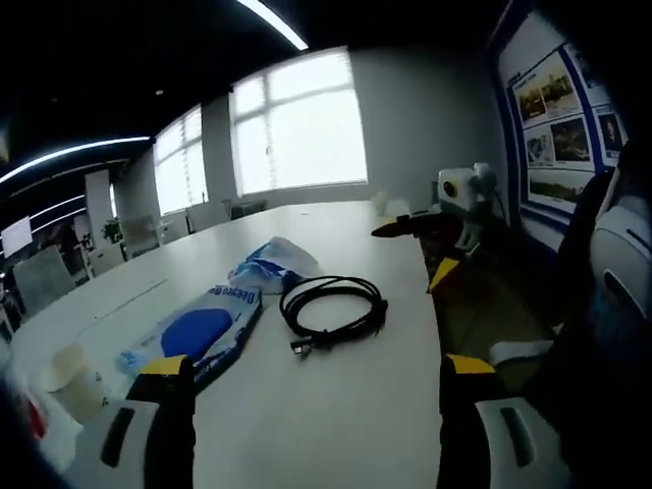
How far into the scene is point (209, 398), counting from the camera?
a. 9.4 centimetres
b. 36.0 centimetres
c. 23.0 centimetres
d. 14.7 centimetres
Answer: d.
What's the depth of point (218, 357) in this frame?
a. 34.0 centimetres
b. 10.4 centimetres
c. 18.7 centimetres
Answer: c.
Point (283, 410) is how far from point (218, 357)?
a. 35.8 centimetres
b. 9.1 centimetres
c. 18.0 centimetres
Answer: b.
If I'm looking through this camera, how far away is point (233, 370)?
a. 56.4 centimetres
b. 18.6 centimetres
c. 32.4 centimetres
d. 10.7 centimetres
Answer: b.
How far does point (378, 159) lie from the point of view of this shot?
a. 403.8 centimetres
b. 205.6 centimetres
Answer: b.
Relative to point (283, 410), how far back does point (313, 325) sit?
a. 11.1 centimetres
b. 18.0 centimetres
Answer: a.
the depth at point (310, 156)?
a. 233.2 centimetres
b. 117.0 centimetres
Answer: a.
